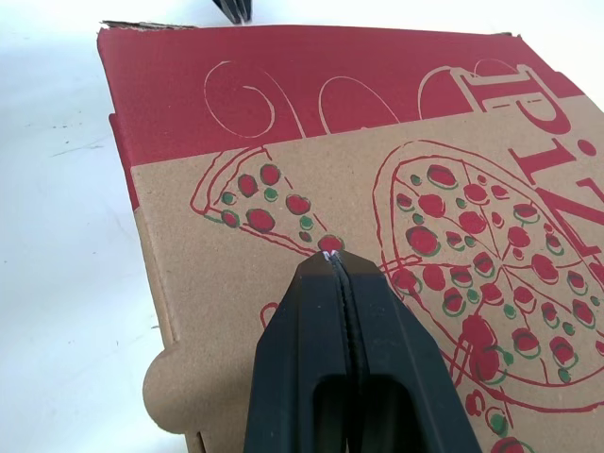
Seen from the camera, point (373, 246) lies at a depth of 112 mm.
Relative to the camera, point (149, 64) sits at a depth of 121 mm.
Seen from the camera, point (465, 212) lies at a depth of 126 mm.
The range from the camera to point (462, 65) is 164 mm.
Point (320, 344) appears at a camera distance of 64 mm.
Relative to the camera, point (191, 193) sits at a depth of 107 mm.
Point (192, 321) sits 92 mm from the camera.
